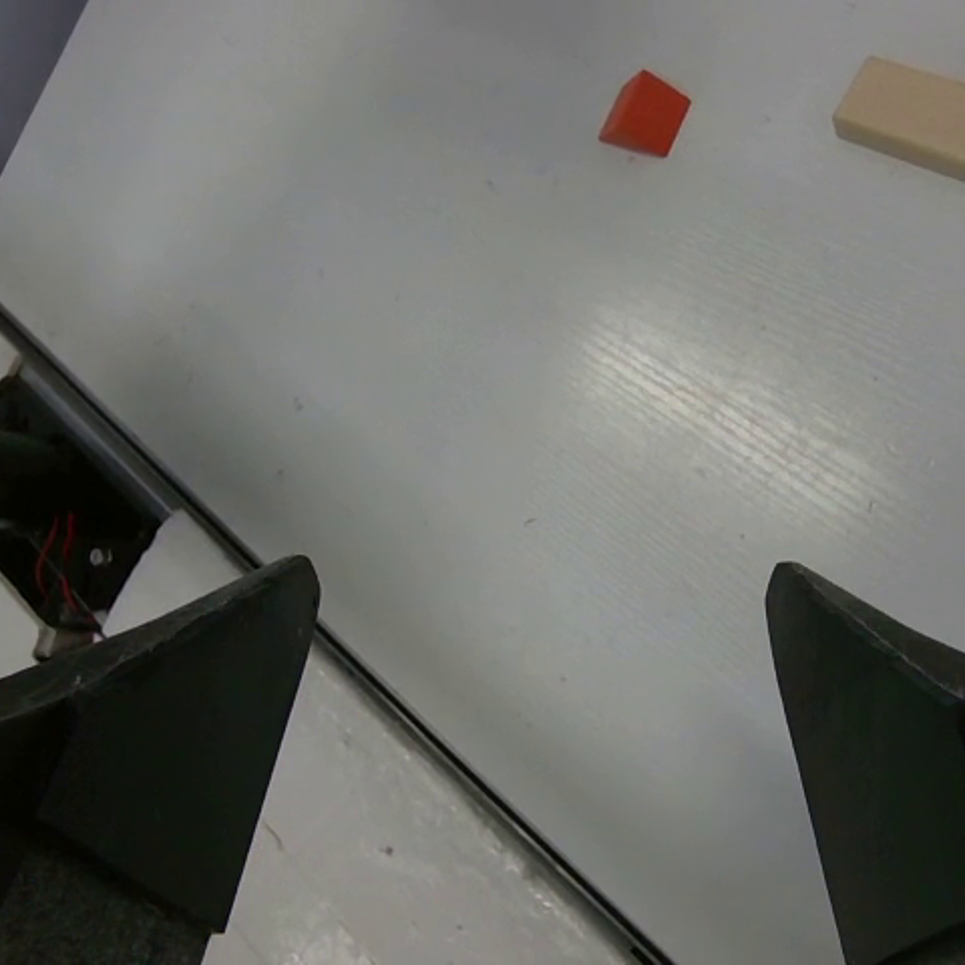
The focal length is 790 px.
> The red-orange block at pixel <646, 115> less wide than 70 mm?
Yes
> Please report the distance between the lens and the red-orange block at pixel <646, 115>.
Measured from the camera, the red-orange block at pixel <646, 115> is 362 mm away.
